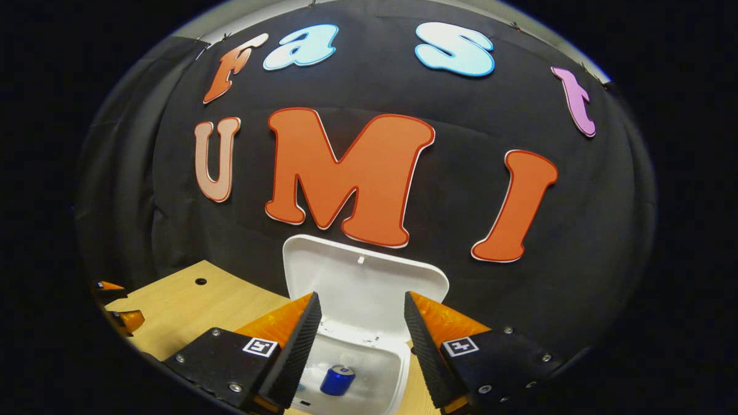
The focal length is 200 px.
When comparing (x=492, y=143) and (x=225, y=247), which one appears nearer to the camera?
(x=492, y=143)

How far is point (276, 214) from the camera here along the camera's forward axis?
435mm

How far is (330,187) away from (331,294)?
23.9 cm

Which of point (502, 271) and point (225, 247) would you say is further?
point (225, 247)

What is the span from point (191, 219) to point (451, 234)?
88.7 cm

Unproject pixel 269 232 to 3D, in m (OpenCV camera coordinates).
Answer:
(-0.257, 0.072, 0.461)

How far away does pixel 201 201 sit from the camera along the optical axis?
1.617 feet

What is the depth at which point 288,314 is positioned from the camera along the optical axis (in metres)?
0.101

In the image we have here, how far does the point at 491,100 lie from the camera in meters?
0.285

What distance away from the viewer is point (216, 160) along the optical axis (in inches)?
17.07

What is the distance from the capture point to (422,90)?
1.009ft

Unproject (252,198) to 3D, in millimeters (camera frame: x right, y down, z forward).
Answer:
(-294, -28, 438)

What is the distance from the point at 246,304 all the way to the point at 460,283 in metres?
0.672

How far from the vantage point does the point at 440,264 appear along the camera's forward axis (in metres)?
0.410

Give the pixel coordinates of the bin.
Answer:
(360,384)

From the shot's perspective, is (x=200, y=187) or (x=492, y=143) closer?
(x=492, y=143)

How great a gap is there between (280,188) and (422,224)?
0.317 m

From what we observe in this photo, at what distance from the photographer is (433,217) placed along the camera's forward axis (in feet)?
1.239
